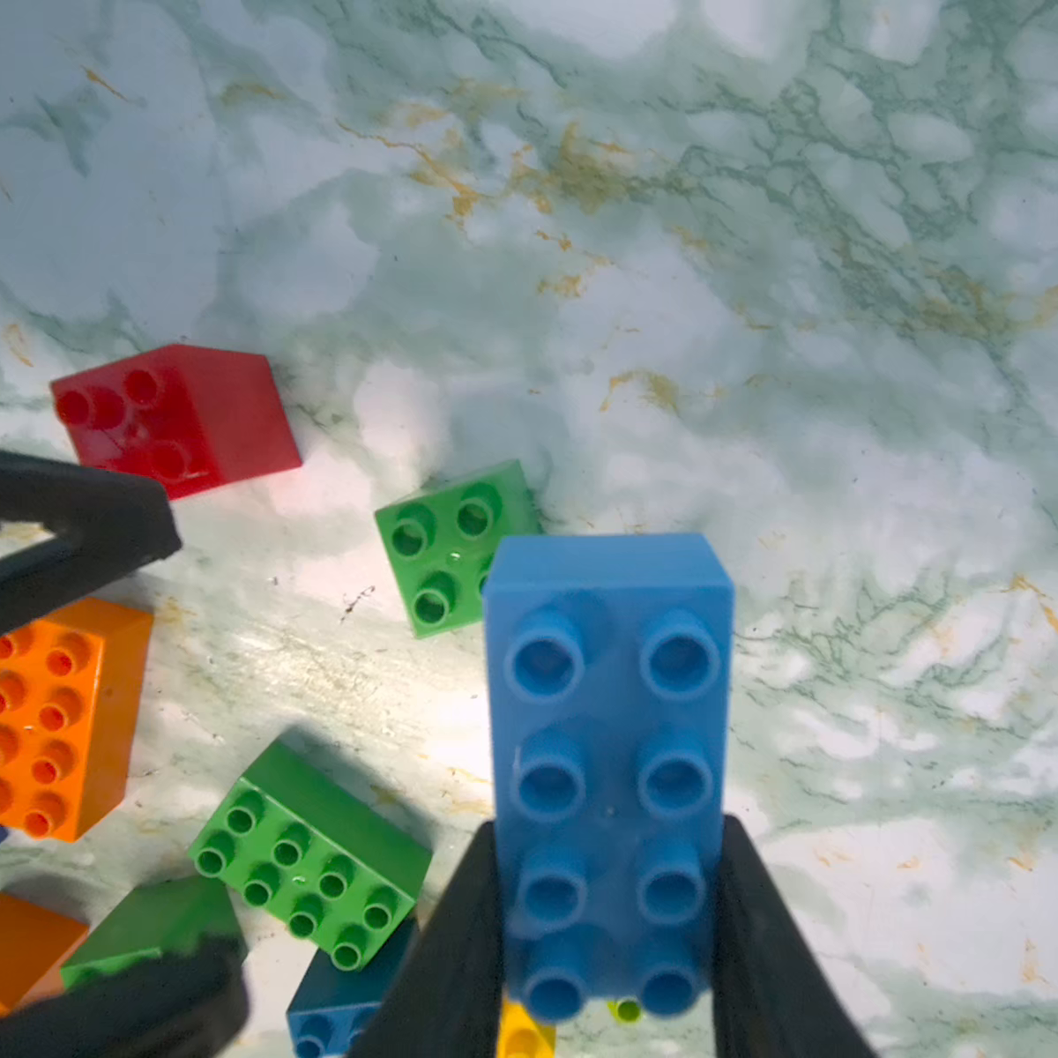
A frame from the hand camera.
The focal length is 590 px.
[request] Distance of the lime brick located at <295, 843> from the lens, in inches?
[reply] 6.8 inches
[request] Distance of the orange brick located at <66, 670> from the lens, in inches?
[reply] 6.5 inches
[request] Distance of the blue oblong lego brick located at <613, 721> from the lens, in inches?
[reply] 3.0 inches
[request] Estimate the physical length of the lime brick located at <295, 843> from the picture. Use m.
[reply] 0.061 metres
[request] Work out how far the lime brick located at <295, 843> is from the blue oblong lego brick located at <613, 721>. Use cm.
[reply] 14.5 centimetres
